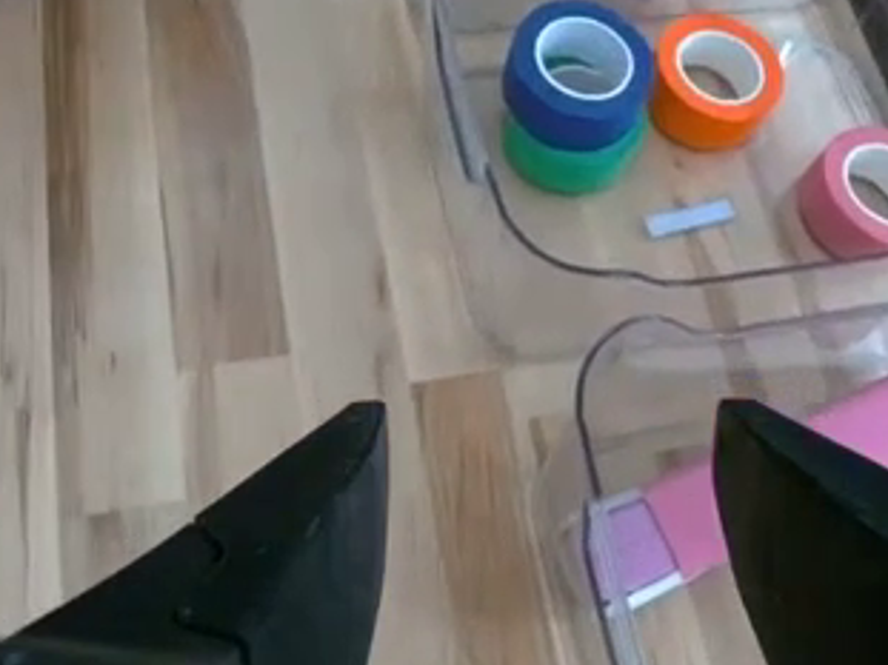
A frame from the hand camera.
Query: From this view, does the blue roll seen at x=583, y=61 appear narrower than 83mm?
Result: yes
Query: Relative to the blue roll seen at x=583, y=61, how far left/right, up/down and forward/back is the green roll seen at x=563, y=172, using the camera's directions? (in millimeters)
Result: left by 9mm / down by 49mm / back by 2mm
